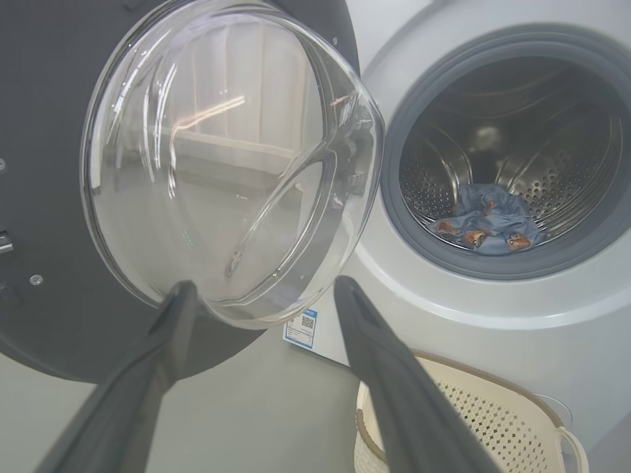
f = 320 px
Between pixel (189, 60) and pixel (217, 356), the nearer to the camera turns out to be pixel (189, 60).
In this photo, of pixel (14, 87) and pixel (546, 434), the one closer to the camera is pixel (14, 87).
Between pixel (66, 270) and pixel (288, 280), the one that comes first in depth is pixel (66, 270).
